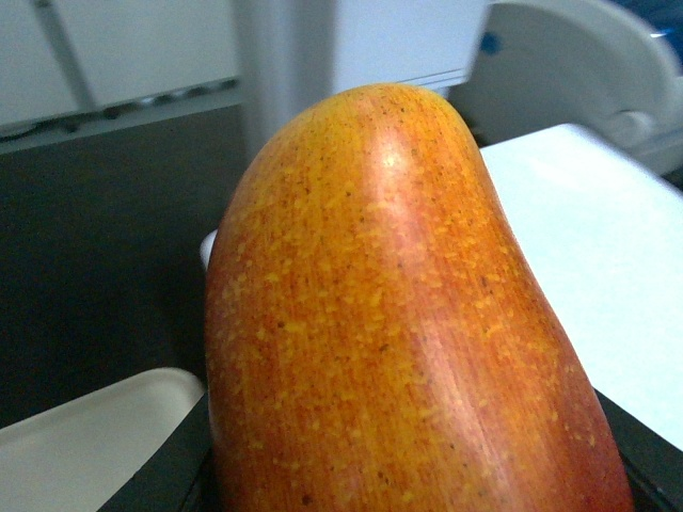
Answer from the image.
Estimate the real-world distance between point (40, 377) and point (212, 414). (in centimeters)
36.0 cm
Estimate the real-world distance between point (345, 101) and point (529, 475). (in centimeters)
6.2 cm
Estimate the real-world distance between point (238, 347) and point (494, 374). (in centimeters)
3.6 cm
